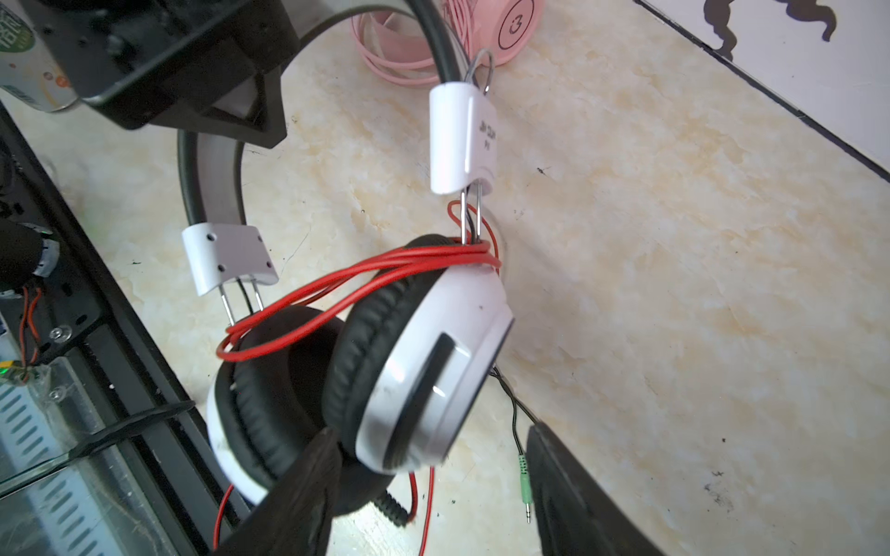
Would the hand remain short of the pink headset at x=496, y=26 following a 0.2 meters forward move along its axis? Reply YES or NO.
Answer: YES.
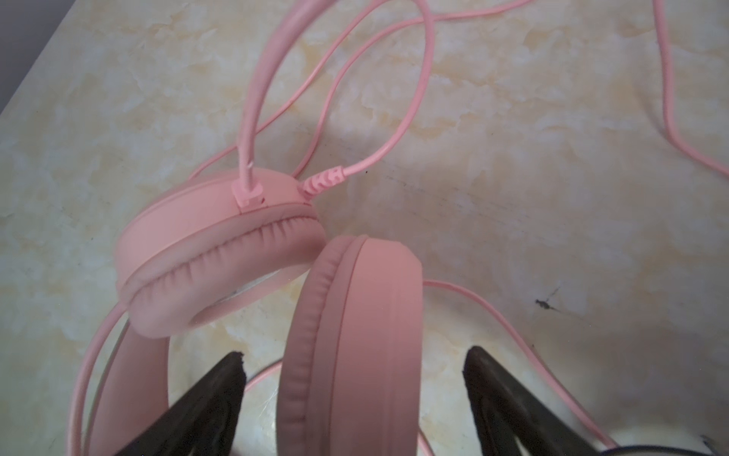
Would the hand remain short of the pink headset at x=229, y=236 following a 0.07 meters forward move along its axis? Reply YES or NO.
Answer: NO.
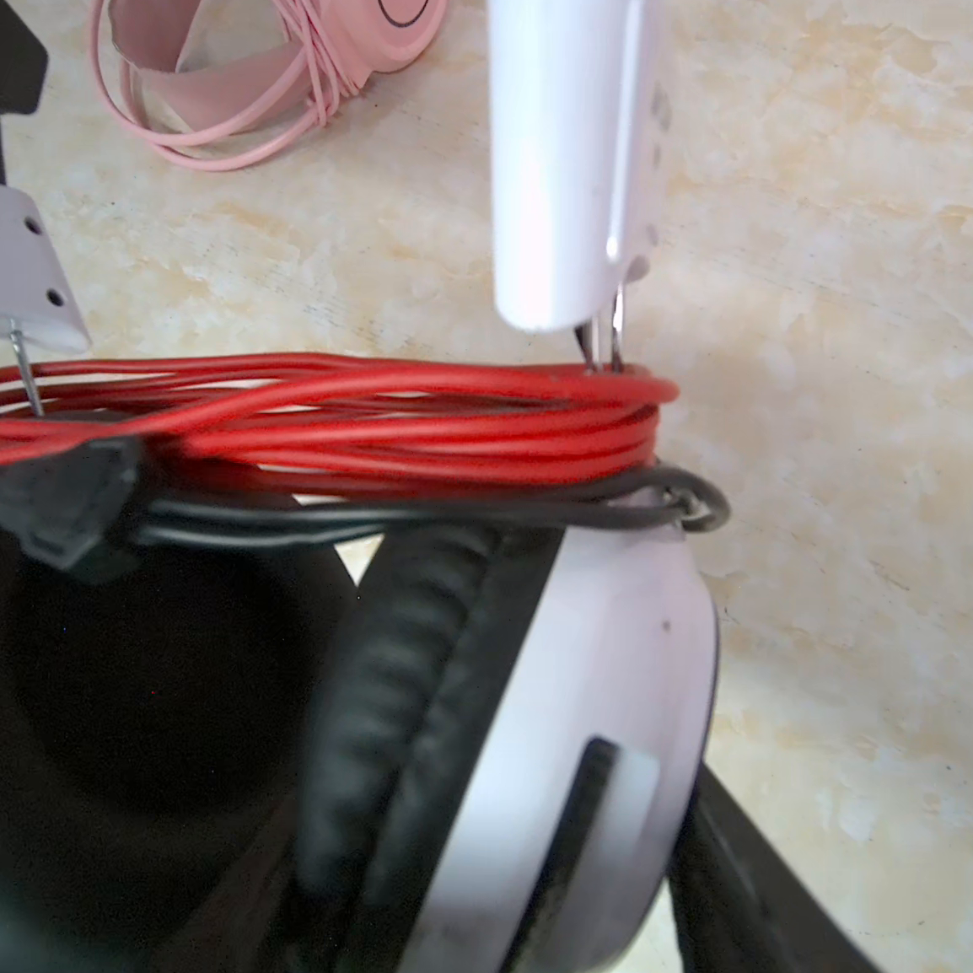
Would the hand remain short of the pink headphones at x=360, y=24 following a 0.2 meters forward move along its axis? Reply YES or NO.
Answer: YES.
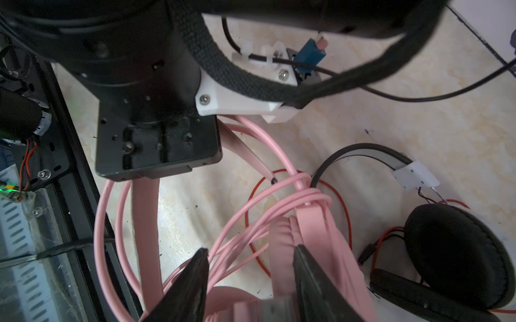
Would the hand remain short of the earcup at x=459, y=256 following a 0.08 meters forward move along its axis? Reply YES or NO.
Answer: NO.
